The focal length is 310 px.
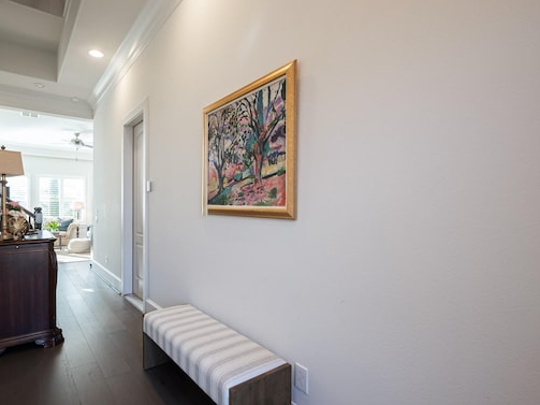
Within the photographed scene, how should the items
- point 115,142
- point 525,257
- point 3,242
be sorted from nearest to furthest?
1. point 525,257
2. point 3,242
3. point 115,142

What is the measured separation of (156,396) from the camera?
199cm

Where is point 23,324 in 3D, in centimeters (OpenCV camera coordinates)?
(-210, 105, 268)

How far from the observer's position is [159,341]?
199 centimetres

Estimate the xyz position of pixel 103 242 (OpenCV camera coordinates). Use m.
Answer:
(-2.73, 0.66, 5.16)

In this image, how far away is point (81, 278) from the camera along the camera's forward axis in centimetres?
521

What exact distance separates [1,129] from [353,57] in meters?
9.48

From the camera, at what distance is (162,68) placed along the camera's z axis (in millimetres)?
3105

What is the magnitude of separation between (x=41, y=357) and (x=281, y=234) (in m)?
2.37

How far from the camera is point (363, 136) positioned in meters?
1.27

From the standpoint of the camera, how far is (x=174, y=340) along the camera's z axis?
181 centimetres

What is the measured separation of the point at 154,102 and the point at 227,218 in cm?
187

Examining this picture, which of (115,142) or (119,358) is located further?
(115,142)

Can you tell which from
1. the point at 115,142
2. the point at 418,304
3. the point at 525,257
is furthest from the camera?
the point at 115,142

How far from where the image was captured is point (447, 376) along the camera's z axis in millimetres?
1008

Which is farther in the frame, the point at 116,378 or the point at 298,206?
the point at 116,378

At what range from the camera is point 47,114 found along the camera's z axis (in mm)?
5427

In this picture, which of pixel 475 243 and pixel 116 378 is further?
pixel 116 378

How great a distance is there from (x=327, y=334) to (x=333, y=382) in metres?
0.21

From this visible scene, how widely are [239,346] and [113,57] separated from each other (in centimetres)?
400

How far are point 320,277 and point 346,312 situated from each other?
19cm

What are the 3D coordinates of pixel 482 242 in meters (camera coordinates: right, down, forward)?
(0.65, 0.12, 0.93)

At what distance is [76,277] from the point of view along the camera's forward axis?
17.3 feet
